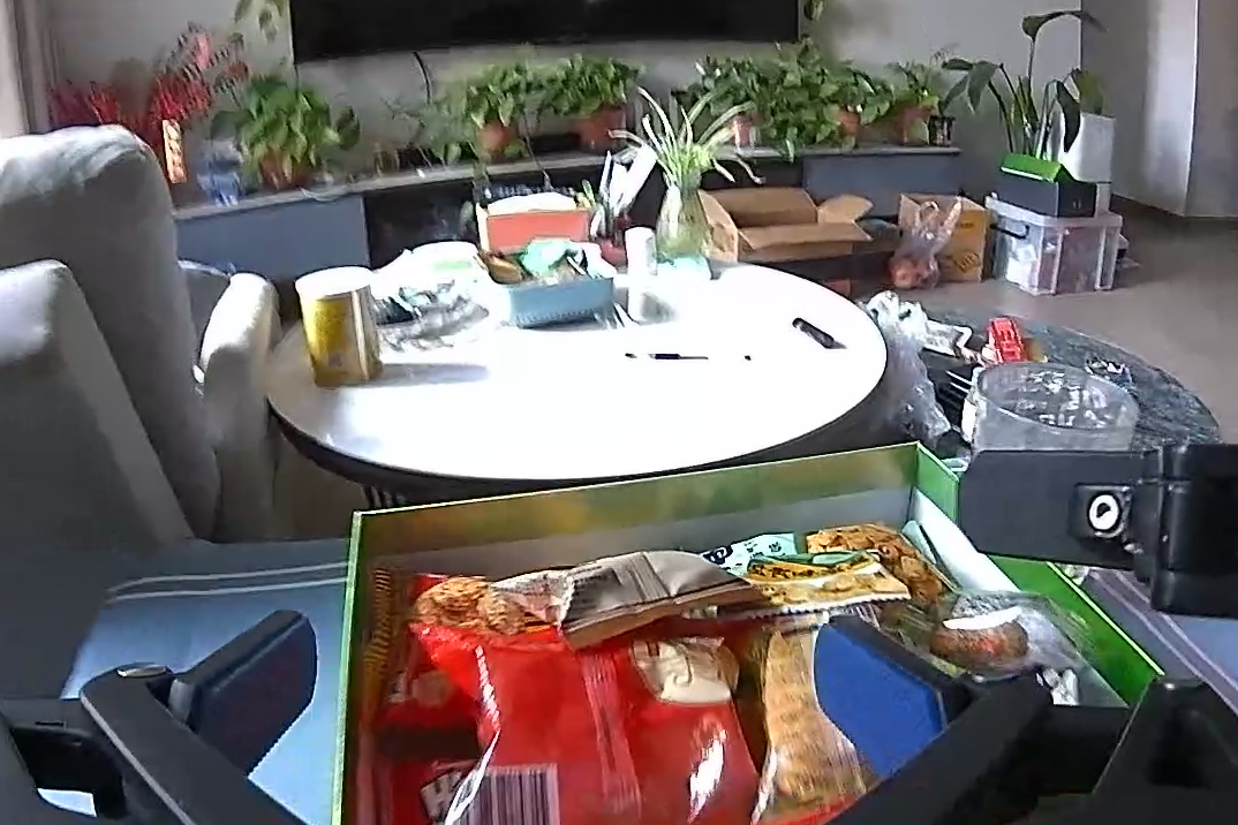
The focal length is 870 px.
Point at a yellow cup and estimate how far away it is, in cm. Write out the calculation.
Pixel: (339, 297)
Opposite edges: (304, 332), (377, 321)
Span in pixels = sqrt((377 - 304)**2 + (332 - 321)**2) = 74 px
True span ~ 8.2 cm
Depth = focal length * true span / span in pixels = 870 * 8.2 / 74 = 96.4 cm
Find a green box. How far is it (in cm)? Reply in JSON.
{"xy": [890, 485], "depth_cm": 40.7}
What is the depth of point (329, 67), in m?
2.281
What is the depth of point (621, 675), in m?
0.253
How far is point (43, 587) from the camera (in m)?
0.534
